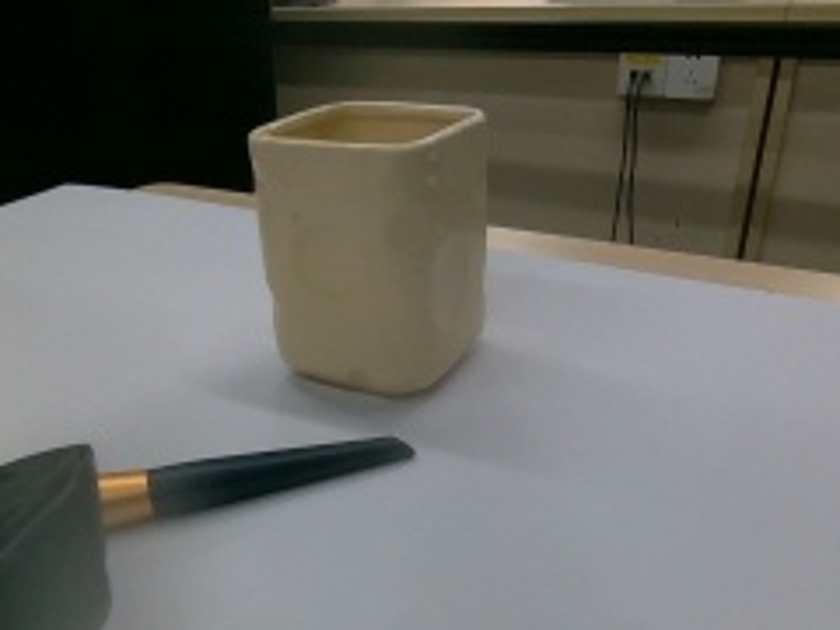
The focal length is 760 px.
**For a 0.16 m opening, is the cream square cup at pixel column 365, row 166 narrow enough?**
Yes

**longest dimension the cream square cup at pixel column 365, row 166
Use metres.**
0.13 m

